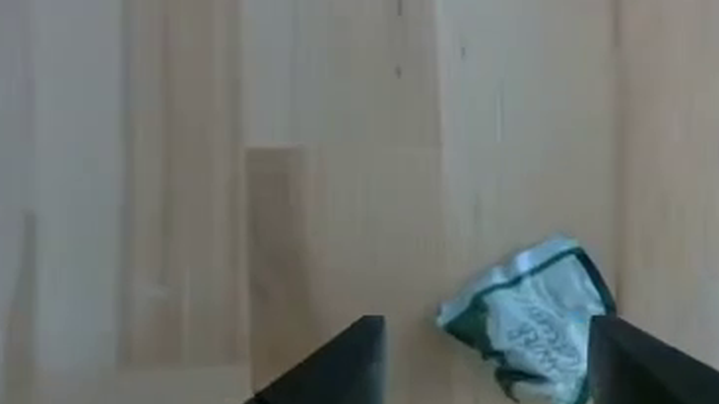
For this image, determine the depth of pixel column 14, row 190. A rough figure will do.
Somewhere near 0.15m.
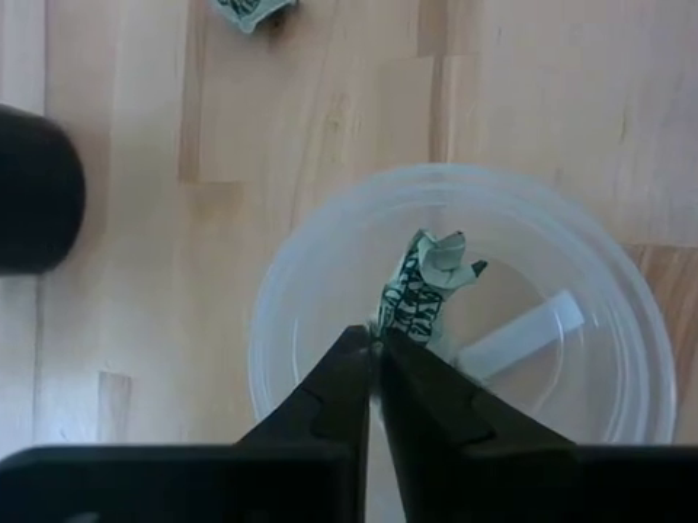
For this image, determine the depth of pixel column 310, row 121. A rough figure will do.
Somewhere near 0.19m.
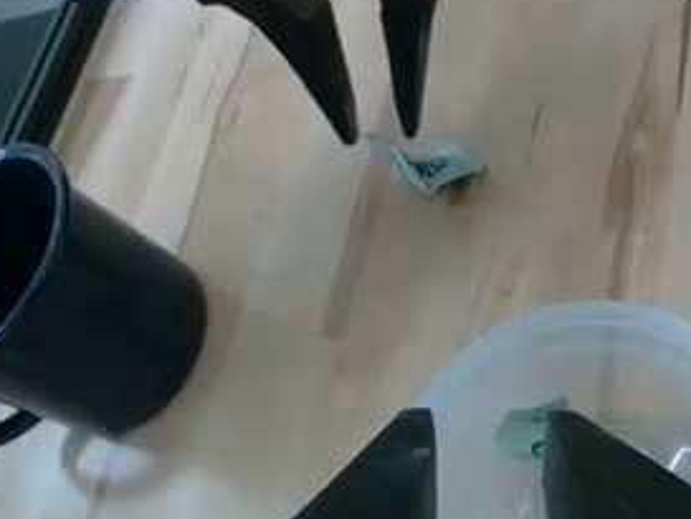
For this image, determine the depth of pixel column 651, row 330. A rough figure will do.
Somewhere near 0.21m.
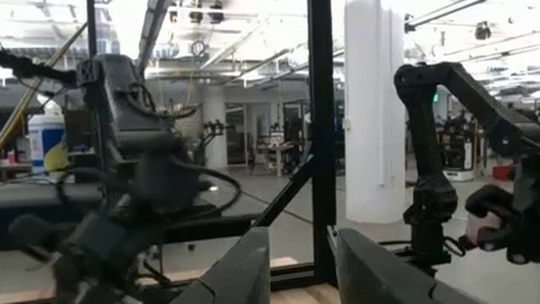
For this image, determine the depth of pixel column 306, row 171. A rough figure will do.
Somewhere near 0.68m.
